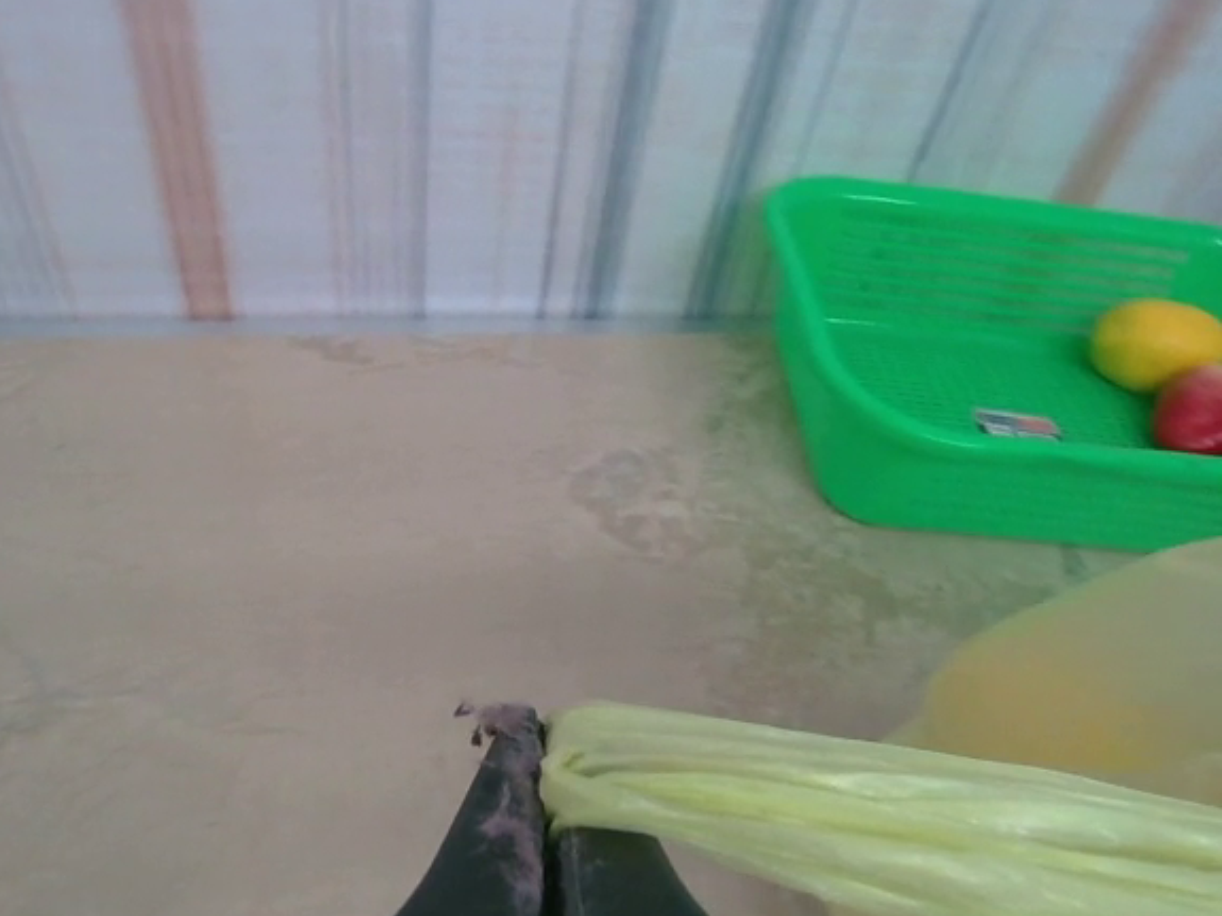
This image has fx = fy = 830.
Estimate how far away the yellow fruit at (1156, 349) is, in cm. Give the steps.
True span: about 6.1 cm
Opposite edges: (1156, 300), (1156, 389)
Span in the image = 389 - 300 = 89 px
Depth = focal length * true span / span in the image = 830 * 6.1 / 89 = 56.9 cm
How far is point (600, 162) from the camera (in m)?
0.527
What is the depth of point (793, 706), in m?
0.375
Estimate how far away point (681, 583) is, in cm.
41.8
